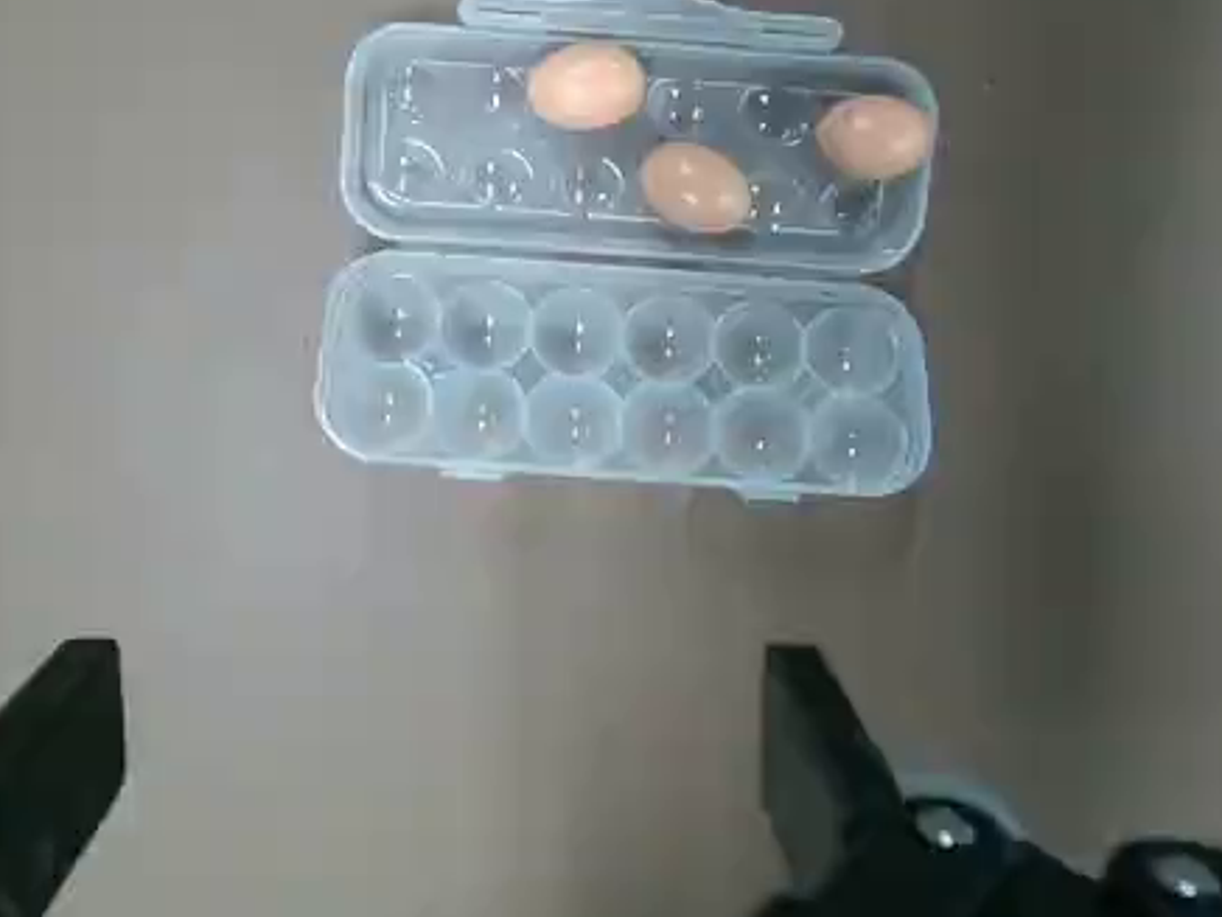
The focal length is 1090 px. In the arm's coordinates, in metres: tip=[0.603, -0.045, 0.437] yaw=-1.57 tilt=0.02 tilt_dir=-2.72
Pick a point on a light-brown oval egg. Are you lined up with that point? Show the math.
Light-brown oval egg: pixel (699, 192)
Going straight down, the gripper lands at: (499, 289)
Offset right in the image ≈ 0.100 m
Offset up in the image ≈ 0.051 m
Image right, in the arm's axes = (cos(yaw), sin(yaw)) = (cos(-1.57), sin(-1.57)) = (0.001, -1.000)
Image up, in the arm's axes = (-sin(yaw), cos(yaw)) = (1.000, 0.001)
Move = offset right × image right + offset up × image up = 0.100 × (0.001, -1.000) + 0.051 × (1.000, 0.001) = (0.051, -0.100) m
Target = tip + move = (0.603, -0.045) + (0.051, -0.100) = (0.654, -0.145) m
Length of the move = √(0.051² + (-0.100)²) = 0.112 m
Lined up (within 0.02 m)? 0.112 ≥ 0.02, so no
